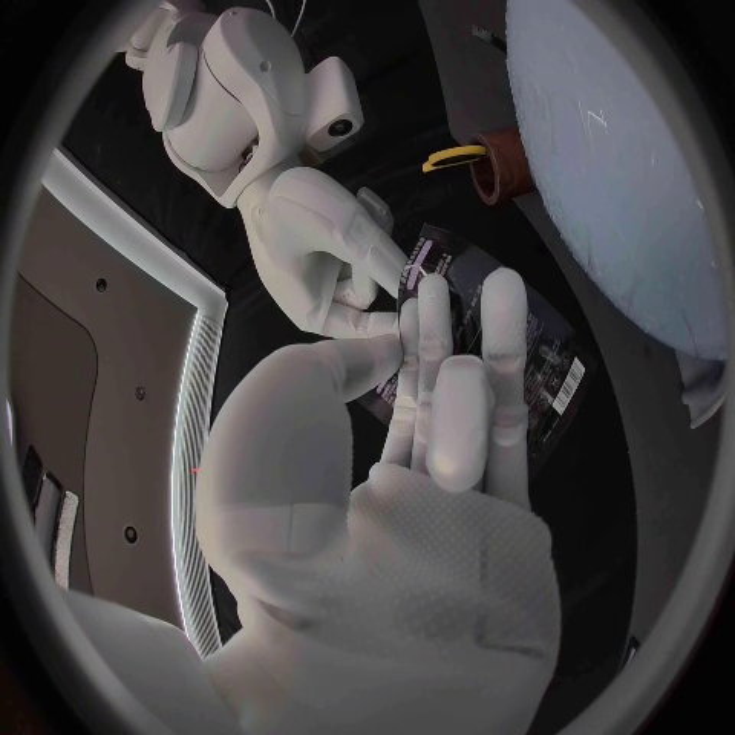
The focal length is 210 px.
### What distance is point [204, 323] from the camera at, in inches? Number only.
46.2

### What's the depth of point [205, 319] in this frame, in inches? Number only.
46.9

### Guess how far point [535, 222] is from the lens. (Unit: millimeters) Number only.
255

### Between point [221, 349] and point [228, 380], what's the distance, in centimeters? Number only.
28.3

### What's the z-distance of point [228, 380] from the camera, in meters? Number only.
1.094

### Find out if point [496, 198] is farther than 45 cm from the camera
No

